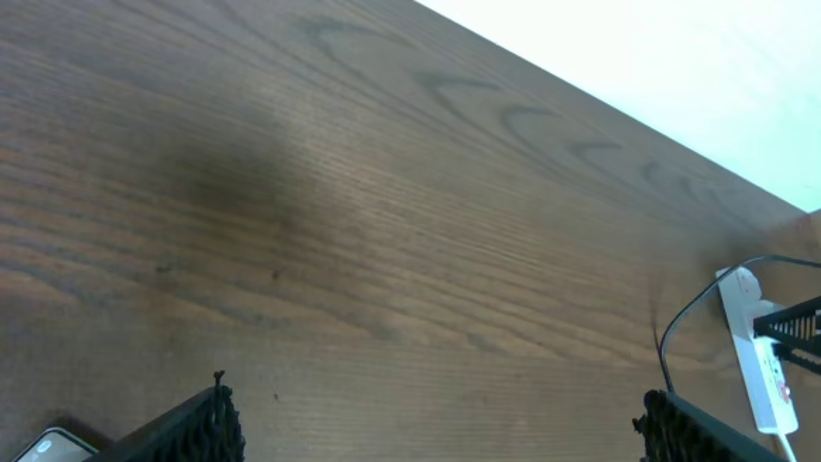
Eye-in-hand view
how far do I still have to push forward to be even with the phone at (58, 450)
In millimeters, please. 71mm
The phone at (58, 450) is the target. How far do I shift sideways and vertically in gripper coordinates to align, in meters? Left 0.175m, down 0.095m
